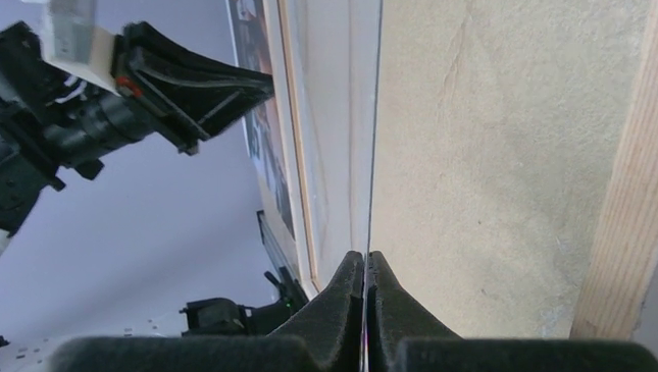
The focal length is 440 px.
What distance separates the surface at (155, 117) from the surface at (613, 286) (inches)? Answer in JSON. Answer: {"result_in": 14.6}
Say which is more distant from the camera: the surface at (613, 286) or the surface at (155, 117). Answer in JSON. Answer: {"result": "surface at (155, 117)"}
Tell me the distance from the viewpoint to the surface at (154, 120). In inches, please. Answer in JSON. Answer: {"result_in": 15.3}
